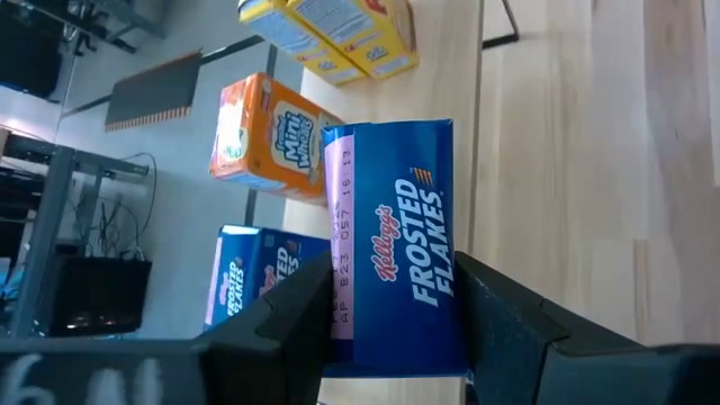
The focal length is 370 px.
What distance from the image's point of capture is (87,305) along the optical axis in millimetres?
2214

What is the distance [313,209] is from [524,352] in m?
0.306

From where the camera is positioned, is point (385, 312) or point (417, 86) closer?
point (385, 312)

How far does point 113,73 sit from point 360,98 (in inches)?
168.51

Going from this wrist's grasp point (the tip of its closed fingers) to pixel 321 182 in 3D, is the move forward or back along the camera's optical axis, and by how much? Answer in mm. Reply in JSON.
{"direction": "forward", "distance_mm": 189}

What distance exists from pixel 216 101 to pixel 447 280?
8.638 feet

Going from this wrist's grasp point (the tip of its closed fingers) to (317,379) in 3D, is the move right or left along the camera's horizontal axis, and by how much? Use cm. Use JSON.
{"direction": "left", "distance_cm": 2.0}

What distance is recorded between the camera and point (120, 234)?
2829 mm

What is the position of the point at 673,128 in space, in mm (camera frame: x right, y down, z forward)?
(285, -70, 330)

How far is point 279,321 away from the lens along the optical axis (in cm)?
6.5

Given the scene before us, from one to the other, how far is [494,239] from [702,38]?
0.261m

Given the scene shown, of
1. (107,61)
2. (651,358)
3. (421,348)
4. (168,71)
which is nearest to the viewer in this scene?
(651,358)

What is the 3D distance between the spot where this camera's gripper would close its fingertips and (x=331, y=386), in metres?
0.244

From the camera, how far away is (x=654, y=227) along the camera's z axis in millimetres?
325

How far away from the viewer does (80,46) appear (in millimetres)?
4007

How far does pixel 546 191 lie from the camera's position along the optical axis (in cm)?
38.1

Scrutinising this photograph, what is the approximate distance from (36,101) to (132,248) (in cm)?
271.2

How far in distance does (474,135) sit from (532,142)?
153 millimetres

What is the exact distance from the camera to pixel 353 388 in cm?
29.8

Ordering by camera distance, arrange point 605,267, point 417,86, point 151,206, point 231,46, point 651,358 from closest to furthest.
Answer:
point 651,358
point 417,86
point 605,267
point 231,46
point 151,206

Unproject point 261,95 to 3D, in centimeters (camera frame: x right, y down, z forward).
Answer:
(-7.1, -7.8, 25.6)

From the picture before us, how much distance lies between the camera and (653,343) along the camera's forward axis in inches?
12.25

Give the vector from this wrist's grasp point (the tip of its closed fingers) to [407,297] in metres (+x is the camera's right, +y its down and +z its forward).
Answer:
(0.001, 0.003, -0.020)

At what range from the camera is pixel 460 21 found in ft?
1.004

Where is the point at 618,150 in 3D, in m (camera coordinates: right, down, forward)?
(0.249, -0.054, 0.351)

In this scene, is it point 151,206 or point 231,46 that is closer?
point 231,46

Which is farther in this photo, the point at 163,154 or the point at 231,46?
the point at 163,154
